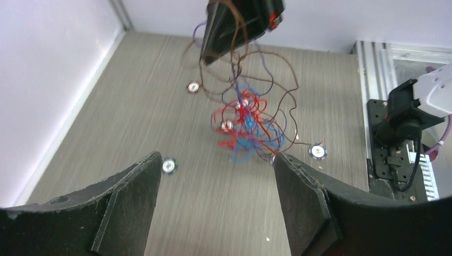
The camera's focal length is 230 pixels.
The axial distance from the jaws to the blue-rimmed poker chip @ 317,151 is 20.6 centimetres.
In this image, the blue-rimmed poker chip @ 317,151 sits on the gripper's right.
